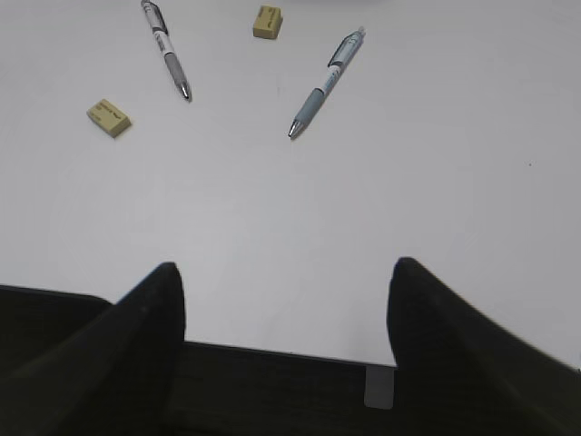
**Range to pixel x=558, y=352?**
31 centimeters

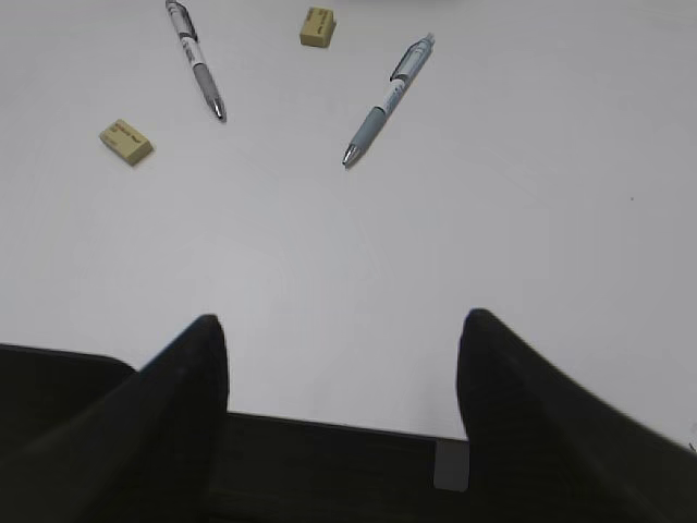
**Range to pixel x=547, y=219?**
37 centimeters

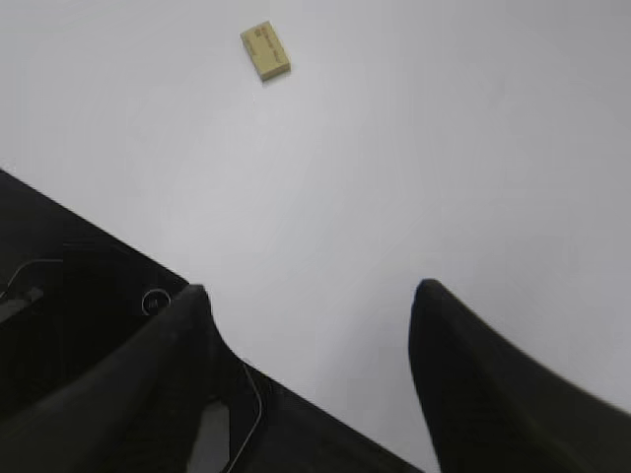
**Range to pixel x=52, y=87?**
32 centimeters

